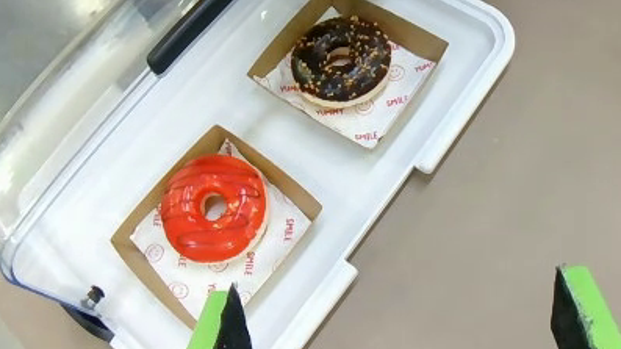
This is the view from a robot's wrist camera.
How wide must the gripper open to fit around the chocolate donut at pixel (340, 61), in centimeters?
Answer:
About 9.3 cm
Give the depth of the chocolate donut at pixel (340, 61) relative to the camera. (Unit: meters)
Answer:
About 0.516 m
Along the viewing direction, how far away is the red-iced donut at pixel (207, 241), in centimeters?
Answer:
About 43.8 cm
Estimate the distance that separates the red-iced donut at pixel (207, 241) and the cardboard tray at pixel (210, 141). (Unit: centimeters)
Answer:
About 9.3 cm
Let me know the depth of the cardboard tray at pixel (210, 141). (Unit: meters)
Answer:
About 0.485 m
